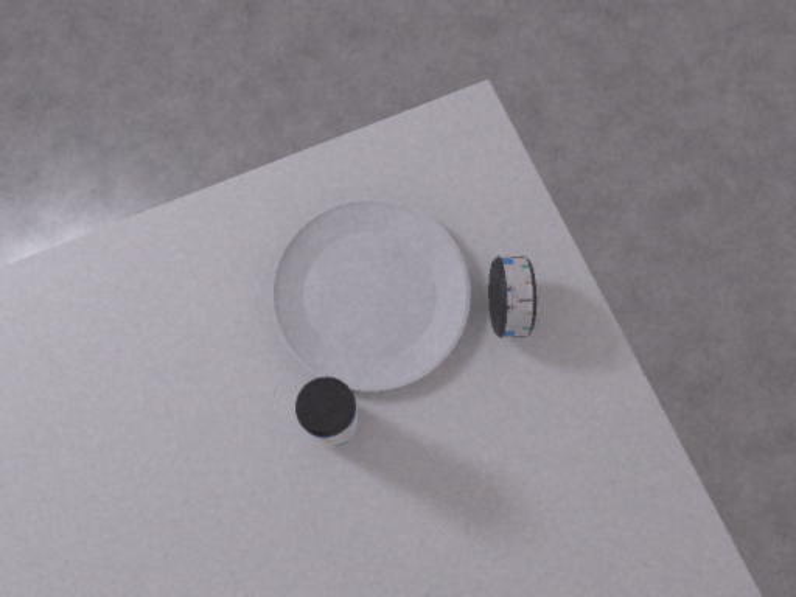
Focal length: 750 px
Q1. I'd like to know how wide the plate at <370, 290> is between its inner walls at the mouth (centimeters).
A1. 21 centimeters

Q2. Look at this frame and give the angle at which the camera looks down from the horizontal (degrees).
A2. 75 deg

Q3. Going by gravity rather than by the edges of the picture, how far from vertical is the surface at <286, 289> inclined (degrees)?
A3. 65 deg

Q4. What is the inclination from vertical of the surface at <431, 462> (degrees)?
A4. 90 deg

